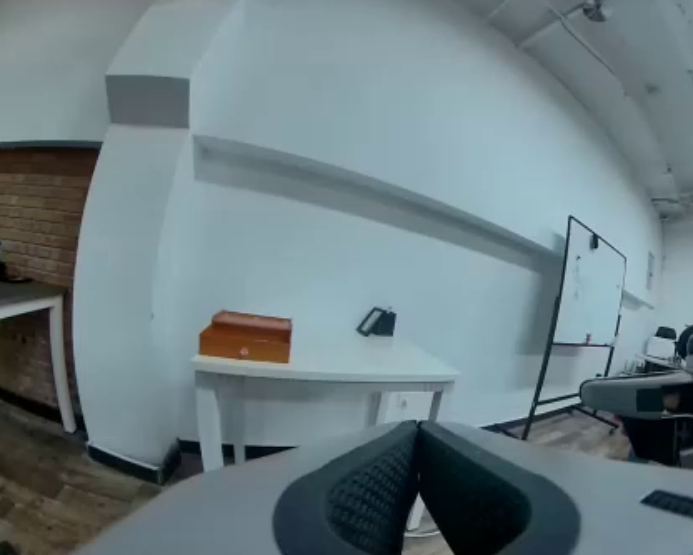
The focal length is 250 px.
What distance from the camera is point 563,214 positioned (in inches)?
64.07

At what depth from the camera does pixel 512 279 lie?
1693 millimetres

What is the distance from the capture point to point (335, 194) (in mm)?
1429

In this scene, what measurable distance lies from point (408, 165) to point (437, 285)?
76.5 cm

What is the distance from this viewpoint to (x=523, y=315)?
5.680ft

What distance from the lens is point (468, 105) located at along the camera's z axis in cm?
141.6

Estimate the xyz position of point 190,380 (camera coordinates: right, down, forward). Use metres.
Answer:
(-0.882, 0.536, 1.294)

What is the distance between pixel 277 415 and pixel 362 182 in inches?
55.33

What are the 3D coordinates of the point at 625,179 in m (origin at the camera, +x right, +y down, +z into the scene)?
(3.558, -1.490, 1.954)

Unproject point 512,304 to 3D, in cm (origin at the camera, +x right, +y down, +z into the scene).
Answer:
(130.5, 19.9, 170.0)

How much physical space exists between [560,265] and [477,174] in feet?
4.443

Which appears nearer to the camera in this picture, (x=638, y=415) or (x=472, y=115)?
(x=638, y=415)

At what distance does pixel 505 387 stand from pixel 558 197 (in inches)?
68.80

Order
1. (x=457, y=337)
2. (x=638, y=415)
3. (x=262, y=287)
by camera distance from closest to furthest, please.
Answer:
(x=638, y=415) < (x=262, y=287) < (x=457, y=337)

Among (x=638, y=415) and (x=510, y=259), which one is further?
(x=510, y=259)

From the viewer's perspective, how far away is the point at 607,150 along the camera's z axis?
183.7 centimetres

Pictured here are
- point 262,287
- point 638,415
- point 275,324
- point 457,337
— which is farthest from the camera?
point 457,337

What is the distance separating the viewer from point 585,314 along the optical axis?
1.513 metres

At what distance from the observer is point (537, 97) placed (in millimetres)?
1561

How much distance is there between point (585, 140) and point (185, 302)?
365.5 centimetres

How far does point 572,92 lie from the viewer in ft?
5.450

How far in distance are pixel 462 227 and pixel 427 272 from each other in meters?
0.423
